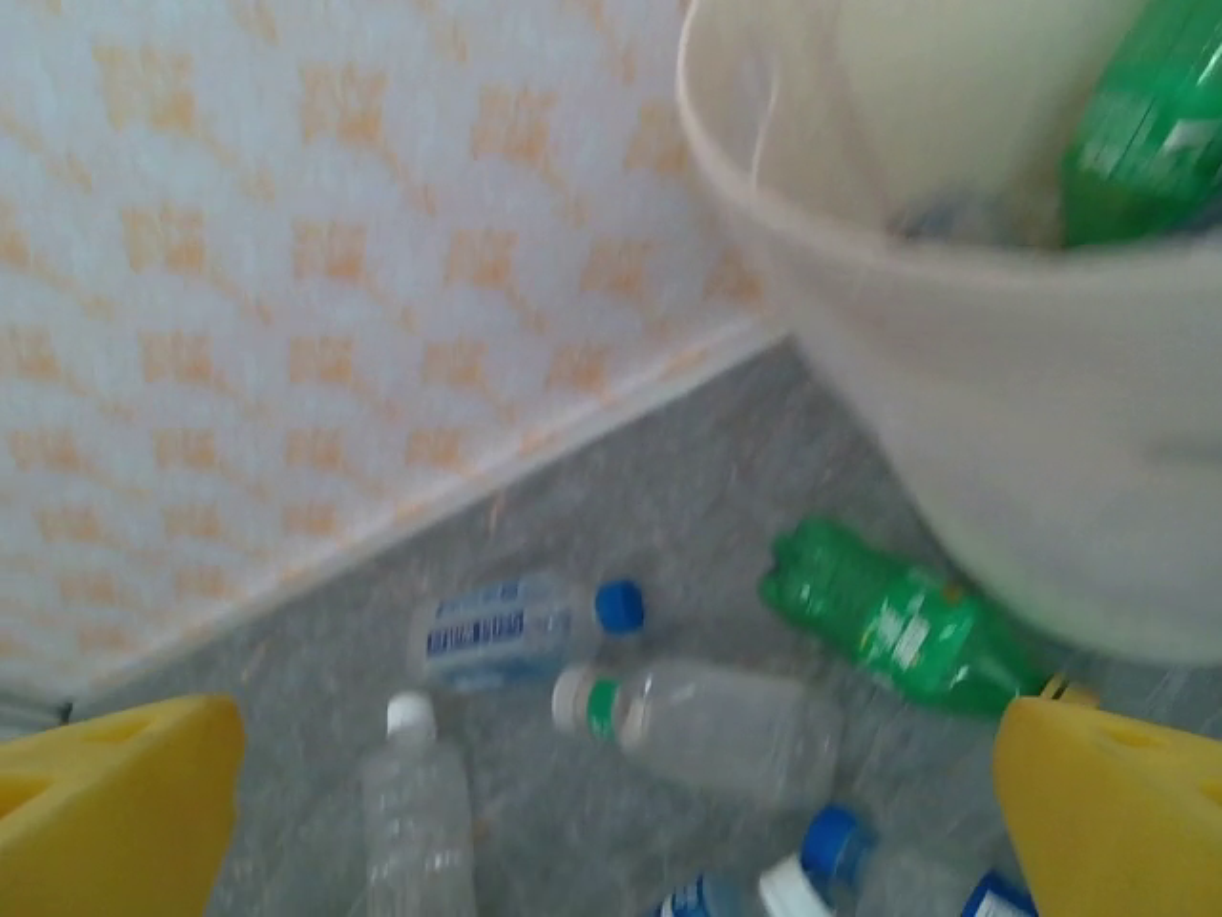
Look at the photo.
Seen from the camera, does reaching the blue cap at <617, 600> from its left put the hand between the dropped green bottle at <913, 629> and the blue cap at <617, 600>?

no

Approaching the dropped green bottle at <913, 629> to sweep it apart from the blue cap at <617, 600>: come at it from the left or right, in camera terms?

left

